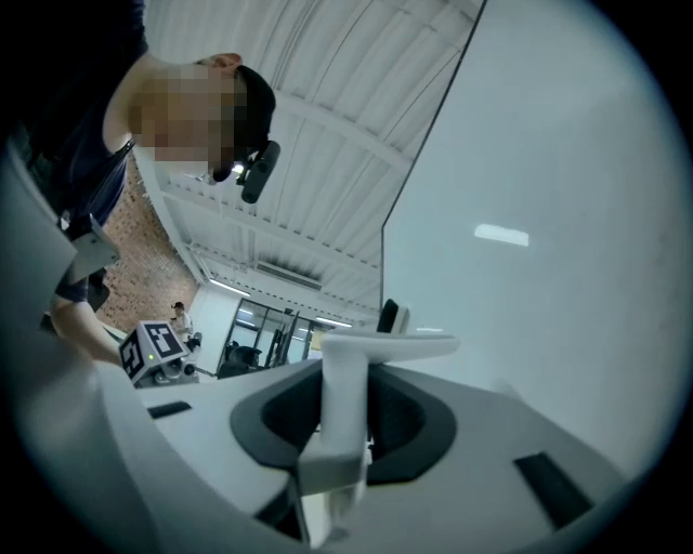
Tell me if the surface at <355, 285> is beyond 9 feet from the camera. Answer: yes
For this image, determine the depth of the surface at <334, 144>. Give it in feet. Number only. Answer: 4.5
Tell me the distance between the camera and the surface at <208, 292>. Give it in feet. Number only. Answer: 13.0
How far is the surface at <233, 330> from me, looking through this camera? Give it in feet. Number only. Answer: 13.5
